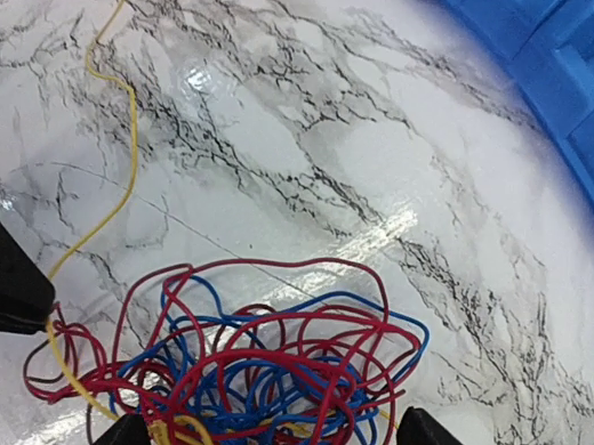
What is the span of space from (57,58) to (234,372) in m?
0.203

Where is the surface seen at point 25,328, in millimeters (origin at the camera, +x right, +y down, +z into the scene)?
(-76, 30, 90)

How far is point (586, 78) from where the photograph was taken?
0.430 ft

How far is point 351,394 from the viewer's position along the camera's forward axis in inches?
5.38

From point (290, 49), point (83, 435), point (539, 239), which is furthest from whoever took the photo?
point (290, 49)

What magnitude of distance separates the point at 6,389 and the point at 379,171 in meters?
0.214

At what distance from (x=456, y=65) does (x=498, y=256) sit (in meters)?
0.104

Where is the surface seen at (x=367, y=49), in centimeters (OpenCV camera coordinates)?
(3.8, -9.1, 19.4)

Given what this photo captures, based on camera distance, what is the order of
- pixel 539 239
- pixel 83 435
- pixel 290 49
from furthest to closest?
1. pixel 290 49
2. pixel 539 239
3. pixel 83 435

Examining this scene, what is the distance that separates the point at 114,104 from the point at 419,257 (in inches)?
6.60

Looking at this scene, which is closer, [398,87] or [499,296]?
[499,296]

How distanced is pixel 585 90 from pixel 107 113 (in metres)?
0.225

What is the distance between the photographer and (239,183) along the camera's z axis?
6.86 inches

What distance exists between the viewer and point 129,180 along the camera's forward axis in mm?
174

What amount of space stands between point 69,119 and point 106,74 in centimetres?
3.2

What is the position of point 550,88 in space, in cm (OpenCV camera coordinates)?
(11.6, -6.2, 14.8)

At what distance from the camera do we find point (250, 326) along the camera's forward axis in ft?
0.503

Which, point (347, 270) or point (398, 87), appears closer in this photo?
point (347, 270)

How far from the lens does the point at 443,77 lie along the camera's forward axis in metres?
0.191

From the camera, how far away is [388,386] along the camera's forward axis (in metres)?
0.151

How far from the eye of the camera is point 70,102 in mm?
184

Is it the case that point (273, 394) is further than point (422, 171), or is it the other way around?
point (422, 171)

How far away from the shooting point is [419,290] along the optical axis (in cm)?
16.5
